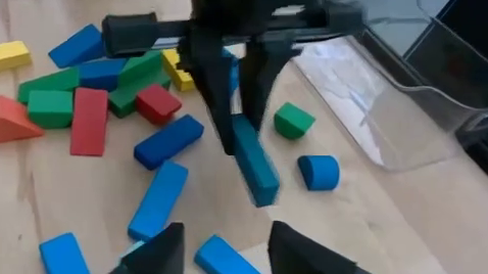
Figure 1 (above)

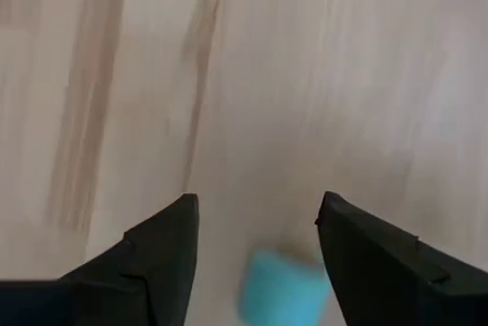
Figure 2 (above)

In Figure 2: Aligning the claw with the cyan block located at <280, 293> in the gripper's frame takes 1.0cm right and 5.0cm down.
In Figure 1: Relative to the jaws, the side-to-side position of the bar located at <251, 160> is 2.3cm right.
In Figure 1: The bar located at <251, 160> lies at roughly 22.3cm from the camera.
